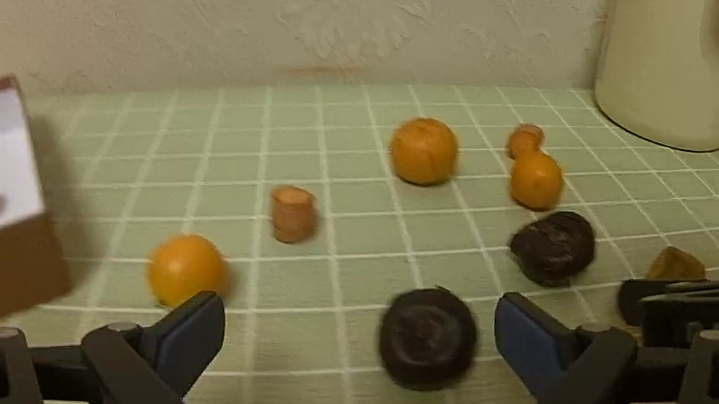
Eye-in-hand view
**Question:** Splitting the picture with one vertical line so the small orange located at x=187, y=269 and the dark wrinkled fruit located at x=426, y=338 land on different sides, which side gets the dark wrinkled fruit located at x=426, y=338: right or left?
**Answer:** Right.

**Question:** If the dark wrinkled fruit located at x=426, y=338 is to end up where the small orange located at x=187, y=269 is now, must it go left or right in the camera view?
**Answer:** Left.

